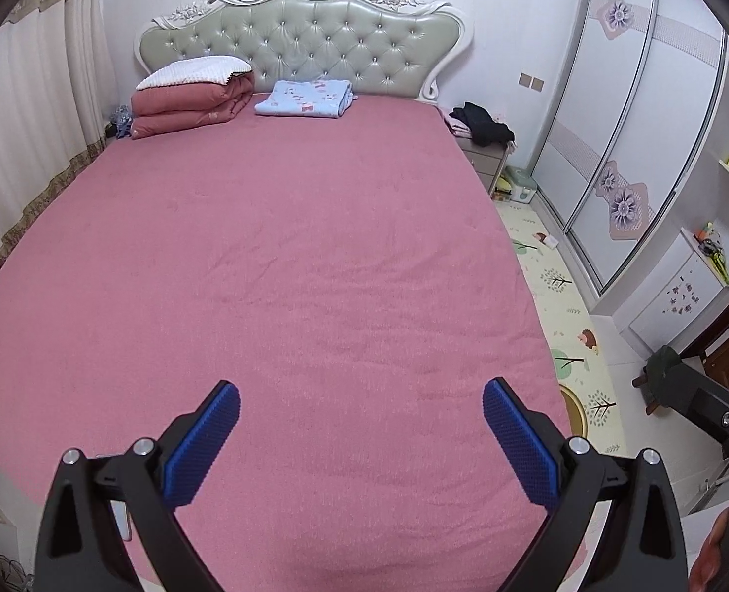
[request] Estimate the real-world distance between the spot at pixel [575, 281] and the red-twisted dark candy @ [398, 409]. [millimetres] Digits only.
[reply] Not visible.
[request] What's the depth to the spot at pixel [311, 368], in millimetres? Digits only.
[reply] 501
